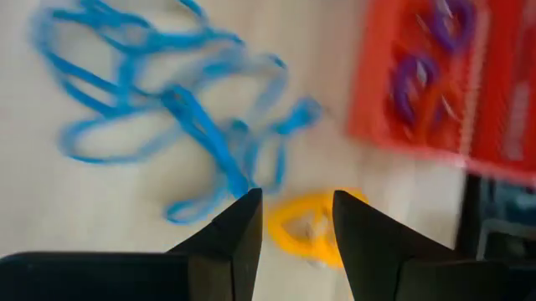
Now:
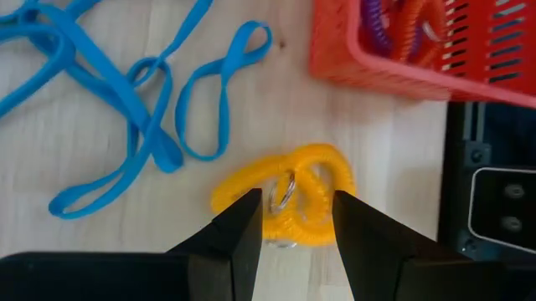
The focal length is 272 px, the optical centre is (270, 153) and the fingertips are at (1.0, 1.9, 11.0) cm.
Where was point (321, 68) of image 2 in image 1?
[357, 134]
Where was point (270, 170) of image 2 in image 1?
[310, 203]
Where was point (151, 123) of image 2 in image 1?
[231, 164]
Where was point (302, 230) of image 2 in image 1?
[330, 254]
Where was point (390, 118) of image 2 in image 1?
[412, 173]
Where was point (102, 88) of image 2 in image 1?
[205, 139]
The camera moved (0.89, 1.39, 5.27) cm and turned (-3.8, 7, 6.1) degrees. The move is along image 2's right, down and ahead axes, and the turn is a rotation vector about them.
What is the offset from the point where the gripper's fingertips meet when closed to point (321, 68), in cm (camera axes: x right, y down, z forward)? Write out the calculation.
Match in image 1: (357, 134)
Lens distortion: small
Without the rotation = (357, 134) rotated by (3.8, -7, -6.1) degrees = (319, 109)
Shift in y = 109 - 68 = 41 px
Pixels from centre = 109 - 153 = -44 px
Depth = (focal length * move down - pixels from centre * move ahead) / shift = (272 * 1.39 - (-44) * 5.27) / 41 = (378.08 - (-231.88)) / 41 = 609.96 / 41 = 14.9 cm
Right of the camera = (x - centre x) * depth / focal length = (321 - 270) * 14.9 / 272 = 2.8 cm
Down from the camera = (y - centre y) * depth / focal length = (68 - 153) * 14.9 / 272 = -4.7 cm
Offset = (right, down, depth) - fingertips = (2.8, -4.7, 14.9) - (1.0, 1.9, 11.0) = (1.8, -6.6, 3.9) cm
Is that point where the fingertips would close? no
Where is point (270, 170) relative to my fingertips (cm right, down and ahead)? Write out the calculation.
Match in image 1: (310, 203)
Lens distortion: small, but the shift is too small to rely on once the turn is undone
Estimated depth: about 13.8 cm
Right of the camera = (x - centre x) * depth / focal length = (270 - 270) * 13.8 / 272 = 0.0 cm
Down from the camera = (y - centre y) * depth / focal length = (170 - 153) * 13.8 / 272 = 0.9 cm
Offset = (right, down, depth) - fingertips = (0.0, 0.9, 13.8) - (1.0, 1.9, 11.0) = (-1.0, -1.0, 2.8) cm
Is that point where the fingertips would close? no
